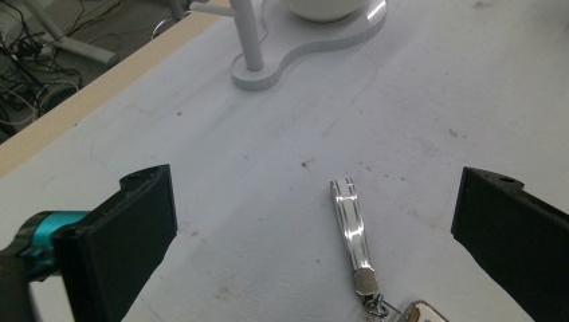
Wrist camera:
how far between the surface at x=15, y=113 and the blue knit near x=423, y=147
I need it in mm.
not visible
Camera distance of the surface at x=125, y=124 (mm)?
322
Find a nail clipper and give the pixel.
x=352, y=227
Would the surface at x=176, y=138 be more than 600 millimetres from the camera in this shot?
no
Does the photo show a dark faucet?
no
